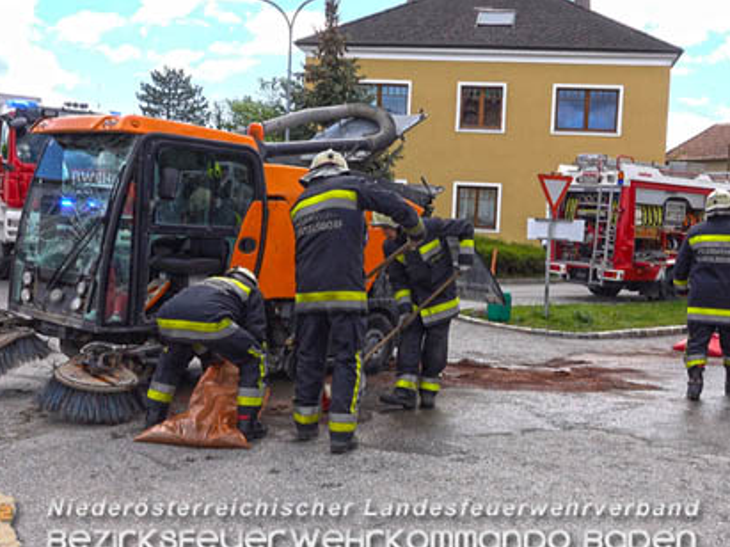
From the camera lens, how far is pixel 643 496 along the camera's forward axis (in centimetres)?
506

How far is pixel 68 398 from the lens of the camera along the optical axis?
6.35 m

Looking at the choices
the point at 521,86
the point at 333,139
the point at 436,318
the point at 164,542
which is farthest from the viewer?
the point at 521,86

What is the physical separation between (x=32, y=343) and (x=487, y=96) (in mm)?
26240

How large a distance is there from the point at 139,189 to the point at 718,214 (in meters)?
5.36

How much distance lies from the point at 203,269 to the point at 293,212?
3.83ft

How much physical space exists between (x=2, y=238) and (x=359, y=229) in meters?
12.5

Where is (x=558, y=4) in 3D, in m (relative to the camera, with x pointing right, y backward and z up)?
(7.46, -33.88, 10.38)

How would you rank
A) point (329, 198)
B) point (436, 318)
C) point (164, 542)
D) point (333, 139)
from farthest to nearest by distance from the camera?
point (333, 139)
point (436, 318)
point (329, 198)
point (164, 542)

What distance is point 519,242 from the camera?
1237 inches

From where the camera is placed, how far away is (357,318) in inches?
243

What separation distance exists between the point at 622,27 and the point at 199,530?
30836mm

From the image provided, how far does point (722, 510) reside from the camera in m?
4.85

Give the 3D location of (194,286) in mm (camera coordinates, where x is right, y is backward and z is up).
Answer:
(-1161, -6163, -92)

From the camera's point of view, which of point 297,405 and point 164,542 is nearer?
point 164,542

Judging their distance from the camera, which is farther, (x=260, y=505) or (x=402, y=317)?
(x=402, y=317)

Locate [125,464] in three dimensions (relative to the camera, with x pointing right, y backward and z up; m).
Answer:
(-1.46, -5.50, -1.16)

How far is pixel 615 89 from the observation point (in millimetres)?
30117

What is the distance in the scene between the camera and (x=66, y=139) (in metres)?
7.23

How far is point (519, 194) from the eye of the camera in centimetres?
3126

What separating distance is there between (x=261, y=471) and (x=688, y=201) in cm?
1632

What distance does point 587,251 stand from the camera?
63.2 ft
